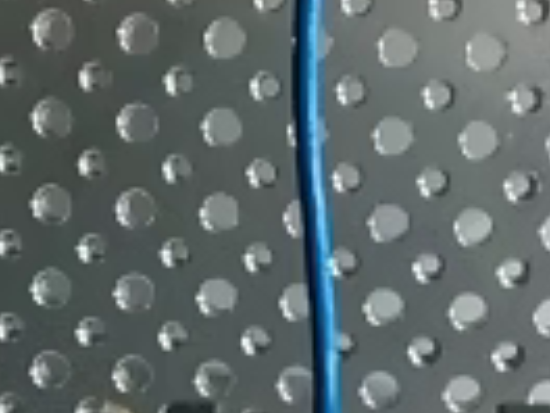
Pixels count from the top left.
pixel <197, 56> z-depth ... 294 mm
distance camera to pixel <497, 352> ... 296 mm
estimated depth of pixel <81, 252> ... 301 mm
pixel <64, 177> depth value ... 300 mm
